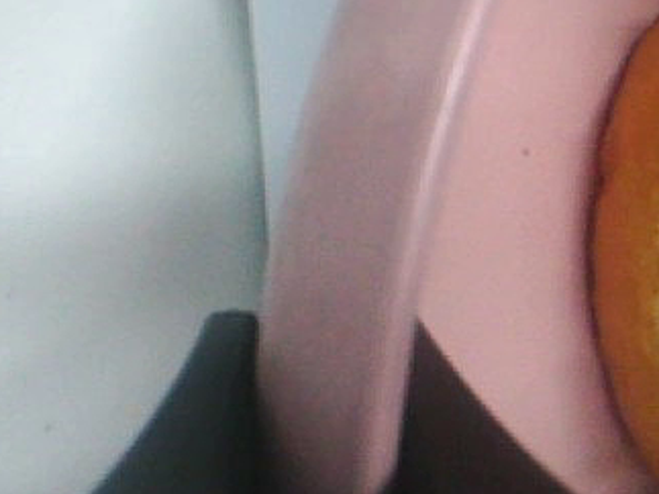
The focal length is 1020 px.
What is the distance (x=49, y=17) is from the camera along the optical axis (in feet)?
0.564

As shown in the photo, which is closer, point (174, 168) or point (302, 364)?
point (302, 364)

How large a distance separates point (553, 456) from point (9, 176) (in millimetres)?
99

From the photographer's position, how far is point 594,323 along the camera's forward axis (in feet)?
0.574

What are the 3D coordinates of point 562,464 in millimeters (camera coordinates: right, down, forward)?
(36, 33, 166)

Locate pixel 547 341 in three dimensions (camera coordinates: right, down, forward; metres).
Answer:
(0.034, 0.015, 0.166)

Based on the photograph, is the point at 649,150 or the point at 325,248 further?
the point at 649,150

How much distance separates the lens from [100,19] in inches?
7.01

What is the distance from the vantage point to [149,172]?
0.614 ft

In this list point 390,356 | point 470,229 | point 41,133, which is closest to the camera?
point 390,356

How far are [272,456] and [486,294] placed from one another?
2.55 inches

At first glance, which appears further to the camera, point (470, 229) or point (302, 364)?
point (470, 229)

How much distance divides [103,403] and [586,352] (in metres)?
0.084

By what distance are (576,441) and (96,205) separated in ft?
0.294

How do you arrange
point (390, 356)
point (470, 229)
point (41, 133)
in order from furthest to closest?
point (41, 133), point (470, 229), point (390, 356)

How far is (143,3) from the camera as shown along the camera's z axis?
0.183m

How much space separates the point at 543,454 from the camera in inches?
6.45

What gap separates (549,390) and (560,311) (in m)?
0.013

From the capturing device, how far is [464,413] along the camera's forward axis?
0.097m

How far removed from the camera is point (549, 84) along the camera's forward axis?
163mm

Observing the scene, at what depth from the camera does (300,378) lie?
0.304 ft

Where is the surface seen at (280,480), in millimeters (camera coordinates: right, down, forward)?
(-4, 21, 95)

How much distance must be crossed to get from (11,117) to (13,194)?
13 millimetres
